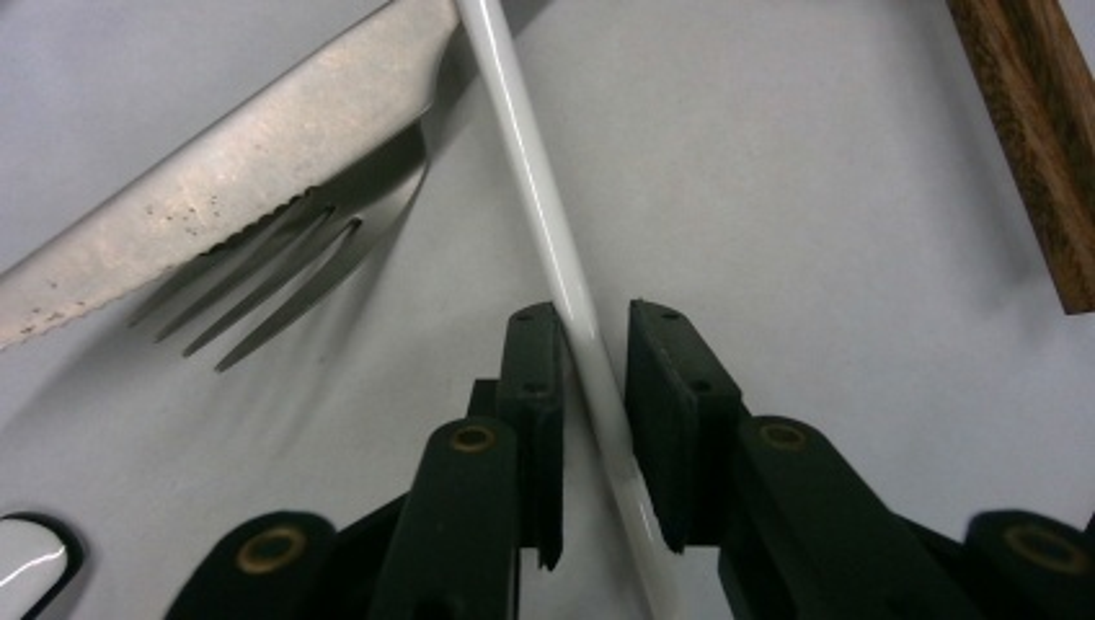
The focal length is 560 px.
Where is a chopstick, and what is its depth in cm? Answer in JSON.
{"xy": [1023, 55], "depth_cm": 10.9}
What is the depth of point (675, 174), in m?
0.12
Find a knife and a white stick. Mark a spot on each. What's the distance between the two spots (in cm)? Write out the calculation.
Knife: pixel (352, 96), depth: about 10.2 cm
White stick: pixel (605, 393), depth: about 9.1 cm
Difference across the image: about 6.9 cm
Depth difference = 10.2 - 9.1 = 1.1 cm
Distance = sqrt(difference across the image^2 + depth difference^2) = sqrt(6.9^2 + 1.1^2) = 7.0 cm
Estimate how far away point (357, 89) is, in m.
0.10
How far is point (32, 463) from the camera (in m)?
0.10
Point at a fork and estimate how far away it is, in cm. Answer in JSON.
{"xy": [347, 213], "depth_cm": 11.0}
